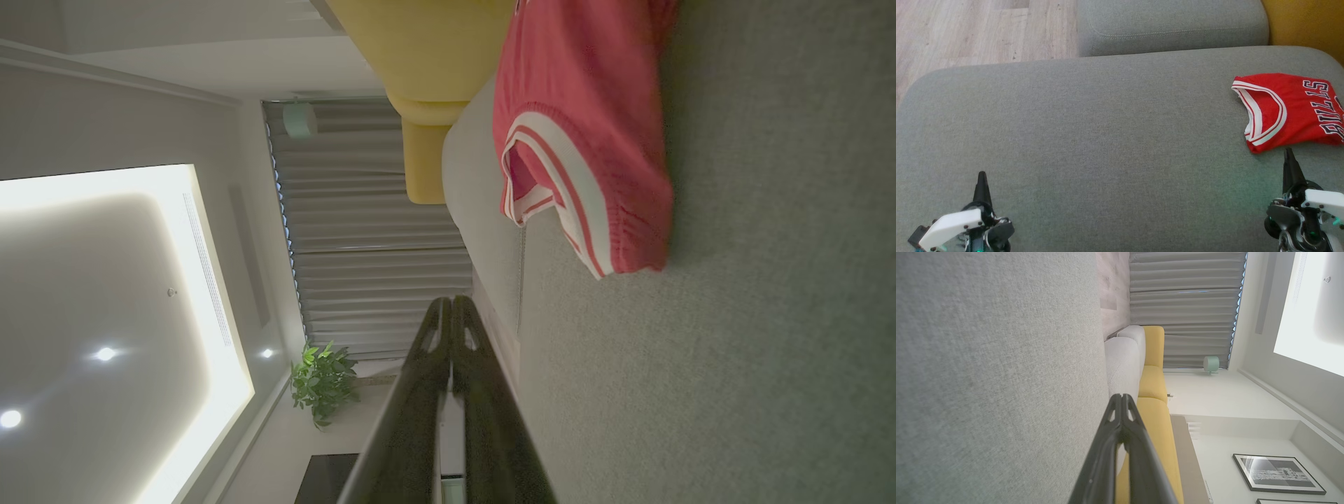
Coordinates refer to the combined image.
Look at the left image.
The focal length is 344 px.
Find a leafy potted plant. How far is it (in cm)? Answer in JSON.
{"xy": [322, 381], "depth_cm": 339.2}
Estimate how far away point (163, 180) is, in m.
2.56
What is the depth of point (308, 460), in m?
2.98
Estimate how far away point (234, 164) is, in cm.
338.1
